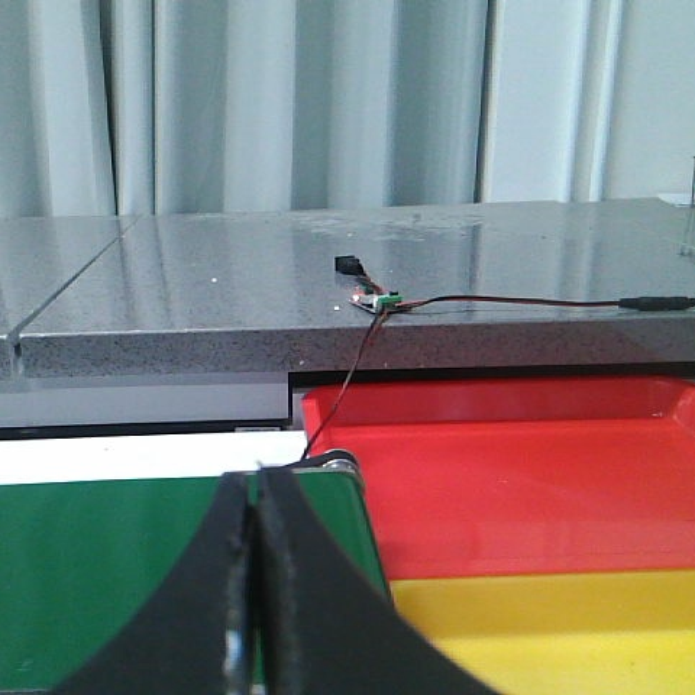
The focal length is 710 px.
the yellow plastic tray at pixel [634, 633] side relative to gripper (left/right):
Right
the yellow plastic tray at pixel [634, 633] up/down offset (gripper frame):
20.3 cm down
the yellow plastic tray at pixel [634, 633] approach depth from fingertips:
19.4 cm
